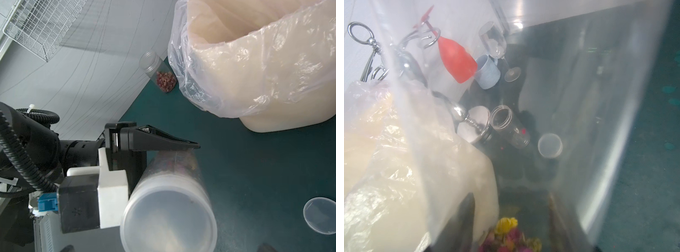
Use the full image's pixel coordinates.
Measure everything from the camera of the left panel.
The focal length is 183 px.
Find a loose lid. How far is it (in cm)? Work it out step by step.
Position in the image: (324, 216)
Opposite edges: (314, 230), (334, 201)
Size in the image = sqrt((334 - 314)**2 + (230 - 201)**2) = 35 px
Real size ~ 5.8 cm
Depth = focal length * real size / size in the image = 183 * 5.8 / 35 = 30.3 cm
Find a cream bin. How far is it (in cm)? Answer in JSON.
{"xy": [293, 78], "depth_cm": 20.1}
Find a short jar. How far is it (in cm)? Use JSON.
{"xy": [158, 72], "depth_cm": 57.9}
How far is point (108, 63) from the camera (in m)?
0.631
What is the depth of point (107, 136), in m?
0.195
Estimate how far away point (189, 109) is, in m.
0.561
